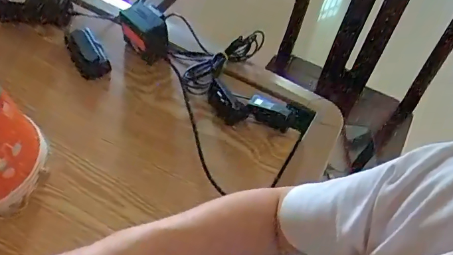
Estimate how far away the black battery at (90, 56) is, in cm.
68.5
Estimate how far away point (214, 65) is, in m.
0.673
